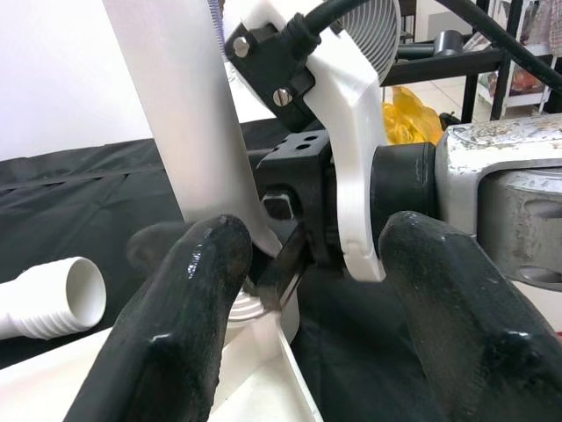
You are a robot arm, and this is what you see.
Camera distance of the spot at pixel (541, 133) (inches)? 4.2 inches
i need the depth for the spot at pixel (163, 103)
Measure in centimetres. 12.9 centimetres
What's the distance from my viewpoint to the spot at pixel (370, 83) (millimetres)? 127 millimetres
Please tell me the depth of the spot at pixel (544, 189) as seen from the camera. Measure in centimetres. 9.9 centimetres
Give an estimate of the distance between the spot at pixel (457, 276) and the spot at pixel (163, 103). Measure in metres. 0.111 metres
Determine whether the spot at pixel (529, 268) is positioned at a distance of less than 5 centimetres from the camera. no
